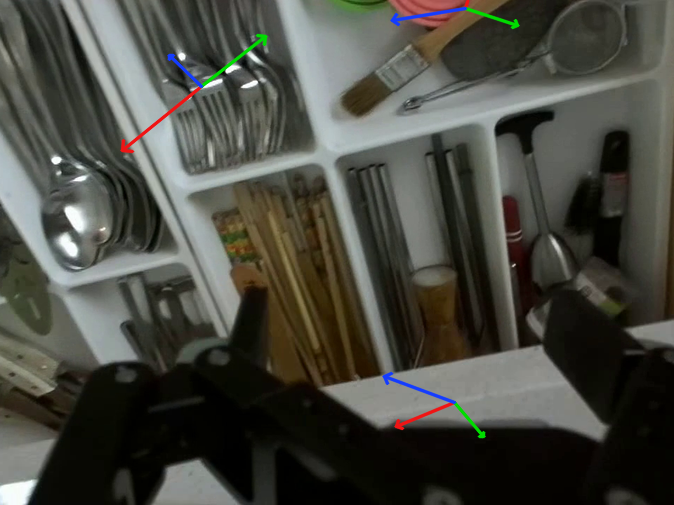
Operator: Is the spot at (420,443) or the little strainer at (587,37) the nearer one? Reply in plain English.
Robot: The spot at (420,443) sits closer.
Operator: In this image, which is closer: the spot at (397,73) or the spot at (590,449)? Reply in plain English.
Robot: The spot at (590,449) is nearer the lens.
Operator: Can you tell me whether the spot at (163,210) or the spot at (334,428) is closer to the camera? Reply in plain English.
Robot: The closer one is the spot at (334,428).
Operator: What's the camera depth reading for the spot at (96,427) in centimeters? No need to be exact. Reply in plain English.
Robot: Looks like 9 cm.
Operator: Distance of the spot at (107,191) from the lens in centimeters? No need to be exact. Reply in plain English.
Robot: Around 41 cm.
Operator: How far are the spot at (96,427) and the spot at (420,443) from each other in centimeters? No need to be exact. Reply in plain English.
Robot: My estimate is 6 cm.
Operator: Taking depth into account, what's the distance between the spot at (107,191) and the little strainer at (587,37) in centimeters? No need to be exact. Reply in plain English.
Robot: The distance is about 37 cm.
